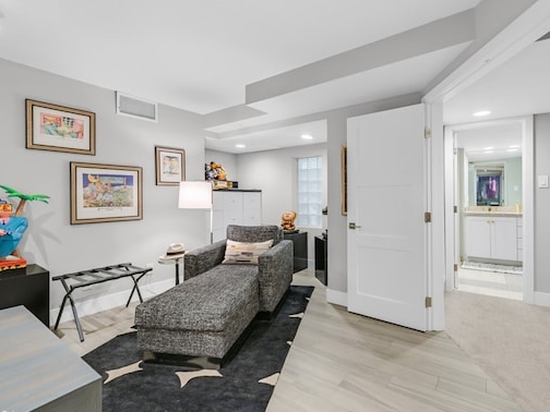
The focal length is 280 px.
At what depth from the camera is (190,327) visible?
6.52 ft

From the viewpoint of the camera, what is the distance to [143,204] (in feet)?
11.3

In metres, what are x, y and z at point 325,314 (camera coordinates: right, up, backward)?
(0.54, -1.10, -2.82)

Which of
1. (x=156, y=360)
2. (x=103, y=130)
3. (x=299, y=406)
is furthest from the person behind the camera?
(x=103, y=130)

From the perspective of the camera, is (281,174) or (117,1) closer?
(117,1)

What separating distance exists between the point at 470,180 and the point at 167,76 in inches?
223

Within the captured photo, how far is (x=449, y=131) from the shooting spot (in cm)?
332

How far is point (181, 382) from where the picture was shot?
189 cm

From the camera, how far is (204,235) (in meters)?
4.03

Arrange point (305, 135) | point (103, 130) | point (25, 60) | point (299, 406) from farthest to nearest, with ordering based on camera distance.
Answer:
point (305, 135)
point (103, 130)
point (25, 60)
point (299, 406)

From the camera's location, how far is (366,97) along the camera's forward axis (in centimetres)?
263

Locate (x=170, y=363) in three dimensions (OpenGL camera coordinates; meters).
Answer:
(-0.72, -1.11, -2.09)

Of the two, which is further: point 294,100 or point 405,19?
point 294,100

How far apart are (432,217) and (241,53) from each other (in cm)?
214

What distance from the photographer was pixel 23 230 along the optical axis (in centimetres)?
245

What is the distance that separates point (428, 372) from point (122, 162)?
3.49 meters

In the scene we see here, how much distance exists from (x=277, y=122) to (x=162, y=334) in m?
2.69

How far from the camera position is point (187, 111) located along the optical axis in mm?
3818

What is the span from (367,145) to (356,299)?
5.14ft

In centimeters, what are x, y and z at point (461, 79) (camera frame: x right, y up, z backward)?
(133, 90, -179)

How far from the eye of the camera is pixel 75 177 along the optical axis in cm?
294

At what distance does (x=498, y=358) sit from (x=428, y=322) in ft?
1.74
